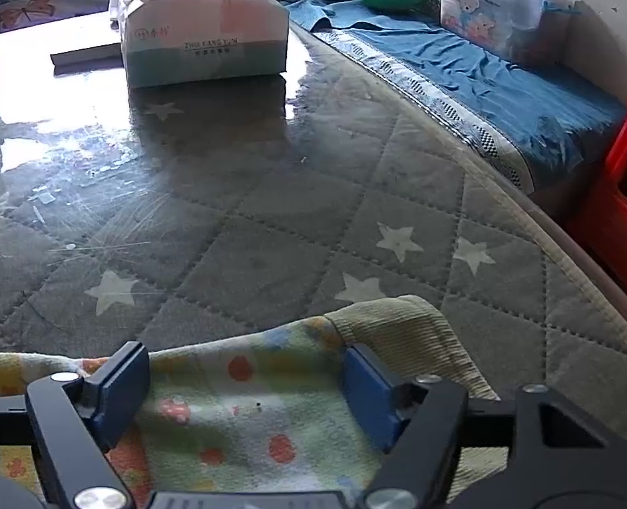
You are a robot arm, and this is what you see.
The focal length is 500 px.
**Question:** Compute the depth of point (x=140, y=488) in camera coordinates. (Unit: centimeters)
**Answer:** Looks like 12.7 cm.

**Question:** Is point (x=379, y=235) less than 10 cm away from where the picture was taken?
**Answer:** Nope

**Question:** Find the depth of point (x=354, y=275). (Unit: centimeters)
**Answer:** 20.8 cm from the camera.

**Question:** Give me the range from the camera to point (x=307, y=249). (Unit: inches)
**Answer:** 8.6 in, roughly.

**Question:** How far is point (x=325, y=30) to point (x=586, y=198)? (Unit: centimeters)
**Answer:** The distance is about 88.4 cm.

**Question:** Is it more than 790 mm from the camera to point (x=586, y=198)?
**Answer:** Yep

